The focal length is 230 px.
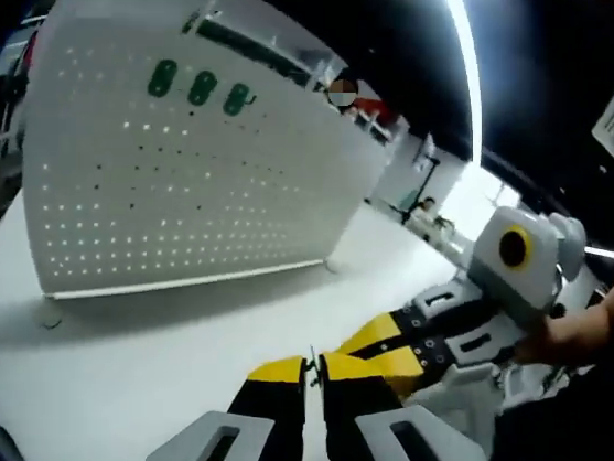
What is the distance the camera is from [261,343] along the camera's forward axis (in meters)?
0.343

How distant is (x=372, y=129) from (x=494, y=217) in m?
4.199

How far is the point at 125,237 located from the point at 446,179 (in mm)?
5790

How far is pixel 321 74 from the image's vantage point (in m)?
2.321

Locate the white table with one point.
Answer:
(107, 362)

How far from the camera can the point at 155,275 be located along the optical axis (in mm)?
320

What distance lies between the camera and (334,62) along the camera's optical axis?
240.9 centimetres

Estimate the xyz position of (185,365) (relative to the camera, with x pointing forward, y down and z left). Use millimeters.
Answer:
(245, 178, 164)

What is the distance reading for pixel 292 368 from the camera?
0.287 ft

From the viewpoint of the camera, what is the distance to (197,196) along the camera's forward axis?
307mm

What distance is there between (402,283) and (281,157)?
0.684m

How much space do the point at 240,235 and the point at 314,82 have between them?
2606mm

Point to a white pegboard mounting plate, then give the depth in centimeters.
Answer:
(185,185), 28.5 centimeters

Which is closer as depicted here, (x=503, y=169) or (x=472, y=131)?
(x=472, y=131)

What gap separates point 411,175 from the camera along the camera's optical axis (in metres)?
4.784

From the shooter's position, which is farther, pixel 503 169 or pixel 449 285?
pixel 503 169

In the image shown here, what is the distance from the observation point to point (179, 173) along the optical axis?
268 mm

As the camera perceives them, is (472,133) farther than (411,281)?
Yes

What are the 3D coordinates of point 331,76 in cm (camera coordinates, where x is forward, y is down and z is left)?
(246.6, -192.6, -29.5)
